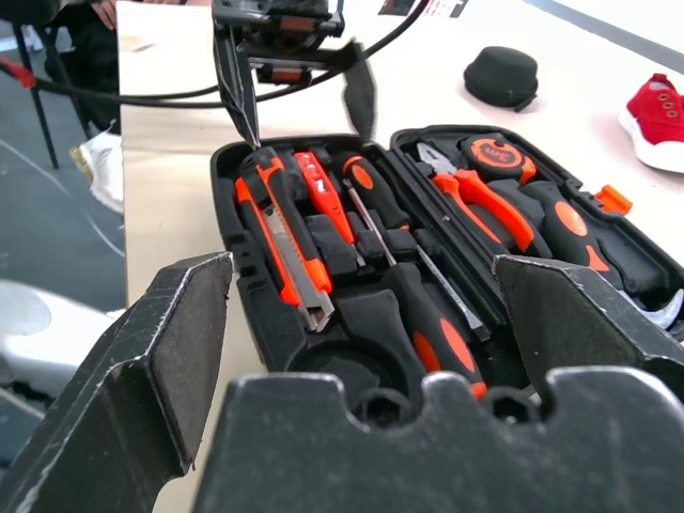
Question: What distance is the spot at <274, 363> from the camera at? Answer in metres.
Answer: Estimated at 0.199 m.

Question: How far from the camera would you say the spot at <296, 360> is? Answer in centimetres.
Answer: 20.4 cm, roughly.

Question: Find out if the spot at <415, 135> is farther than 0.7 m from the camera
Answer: no

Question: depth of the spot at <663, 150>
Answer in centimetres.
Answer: 44.8 cm from the camera.

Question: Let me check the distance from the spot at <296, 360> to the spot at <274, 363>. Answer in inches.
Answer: approx 0.4 in

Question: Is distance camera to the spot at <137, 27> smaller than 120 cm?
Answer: yes

